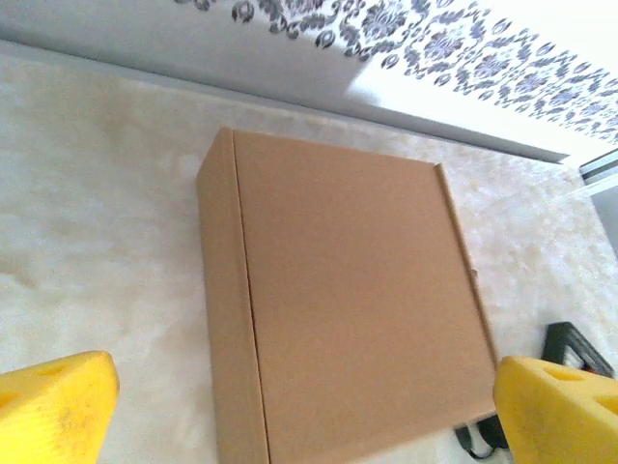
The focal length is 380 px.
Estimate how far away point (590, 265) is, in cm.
42.1
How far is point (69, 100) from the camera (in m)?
0.201
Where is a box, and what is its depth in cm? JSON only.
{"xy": [348, 309], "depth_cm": 17.8}
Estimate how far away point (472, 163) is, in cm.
37.3
